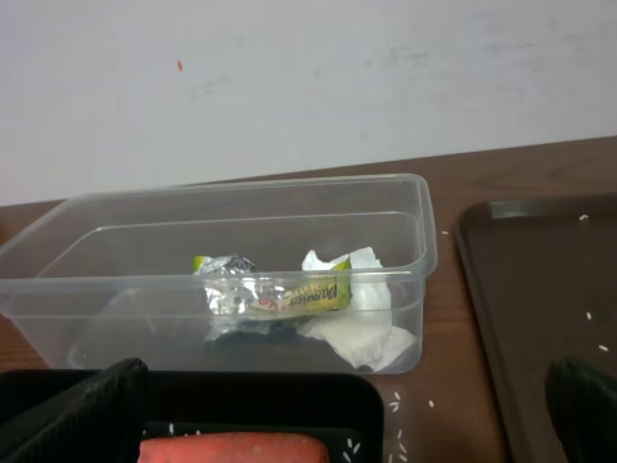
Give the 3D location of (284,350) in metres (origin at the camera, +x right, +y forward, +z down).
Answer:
(-0.016, 0.292, 0.082)

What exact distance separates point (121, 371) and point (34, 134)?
656 millimetres

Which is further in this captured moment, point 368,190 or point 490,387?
point 368,190

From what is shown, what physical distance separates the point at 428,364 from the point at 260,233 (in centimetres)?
18.5

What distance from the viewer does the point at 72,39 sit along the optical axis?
0.552 metres

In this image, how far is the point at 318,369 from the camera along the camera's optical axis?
297 mm

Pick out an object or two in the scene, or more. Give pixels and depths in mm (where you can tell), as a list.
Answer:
- clear bin [194, 245]
- wrapper [278, 296]: 257 mm
- carrot [233, 449]

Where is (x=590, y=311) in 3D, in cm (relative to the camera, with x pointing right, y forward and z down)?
(21.6, 29.8, 6.2)

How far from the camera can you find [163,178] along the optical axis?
0.644 m

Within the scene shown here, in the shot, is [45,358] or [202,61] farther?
[202,61]

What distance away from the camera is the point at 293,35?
20.88 inches

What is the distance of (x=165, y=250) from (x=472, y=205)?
0.317 metres

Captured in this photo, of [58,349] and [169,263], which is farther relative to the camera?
[169,263]

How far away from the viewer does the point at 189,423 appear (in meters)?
0.284

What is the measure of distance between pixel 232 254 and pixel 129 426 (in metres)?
0.313

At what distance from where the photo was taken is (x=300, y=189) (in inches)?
14.05

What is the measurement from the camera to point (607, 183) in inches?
17.97

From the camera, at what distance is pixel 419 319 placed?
26.1 cm
